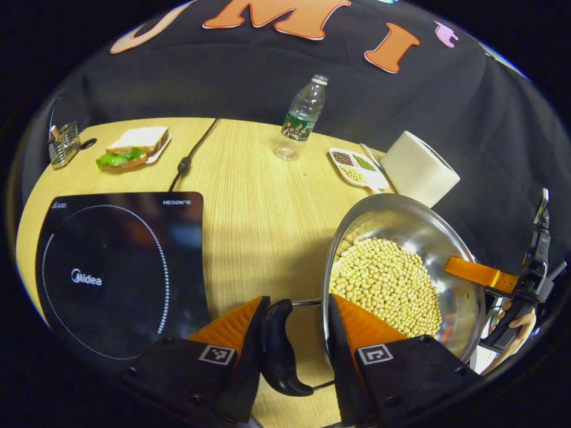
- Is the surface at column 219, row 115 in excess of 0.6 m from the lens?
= No
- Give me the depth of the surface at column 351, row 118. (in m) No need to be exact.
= 0.48
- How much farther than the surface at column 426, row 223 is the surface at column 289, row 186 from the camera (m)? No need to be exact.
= 0.11
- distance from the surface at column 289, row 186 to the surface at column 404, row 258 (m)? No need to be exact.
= 0.21
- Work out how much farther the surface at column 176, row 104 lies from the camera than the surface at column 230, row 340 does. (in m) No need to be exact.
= 0.32
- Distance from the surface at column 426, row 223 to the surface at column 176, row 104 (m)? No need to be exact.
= 0.65
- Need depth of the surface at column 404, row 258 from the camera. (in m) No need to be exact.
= 0.21
